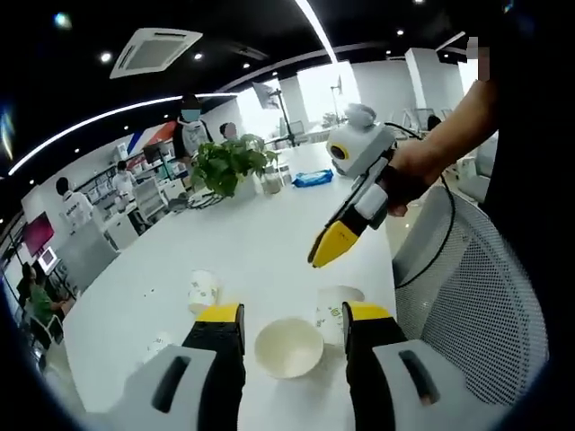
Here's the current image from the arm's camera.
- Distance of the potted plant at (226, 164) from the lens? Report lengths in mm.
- 689 millimeters
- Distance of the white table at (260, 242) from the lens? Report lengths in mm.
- 515 millimeters
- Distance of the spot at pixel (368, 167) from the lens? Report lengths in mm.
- 210 millimeters
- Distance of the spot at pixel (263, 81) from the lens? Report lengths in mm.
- 4865 millimeters
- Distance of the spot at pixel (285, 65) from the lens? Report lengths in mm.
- 4235 millimeters
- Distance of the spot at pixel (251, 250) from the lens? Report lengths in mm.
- 494 millimeters
